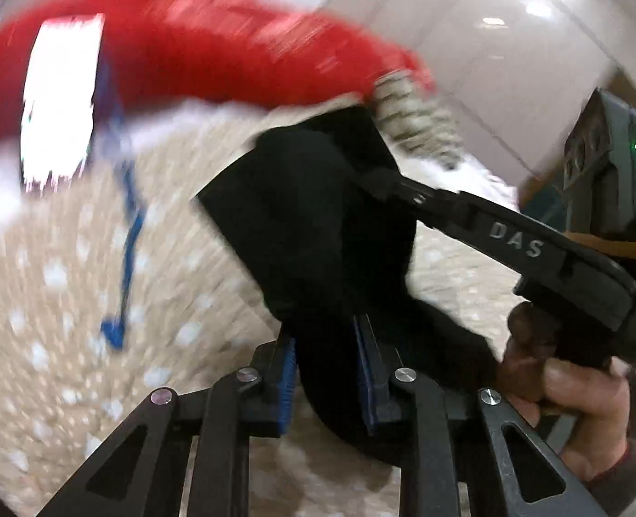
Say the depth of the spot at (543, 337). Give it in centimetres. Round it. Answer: It's 10 centimetres away.
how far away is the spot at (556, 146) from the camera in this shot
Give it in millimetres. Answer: It's 1419 millimetres away.
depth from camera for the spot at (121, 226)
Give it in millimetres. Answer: It's roughly 168 millimetres from the lens.
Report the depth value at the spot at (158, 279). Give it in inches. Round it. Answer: Roughly 7 inches.
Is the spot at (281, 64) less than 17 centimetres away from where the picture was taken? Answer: No.
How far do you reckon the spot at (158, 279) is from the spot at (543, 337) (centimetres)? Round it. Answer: About 23 centimetres apart.
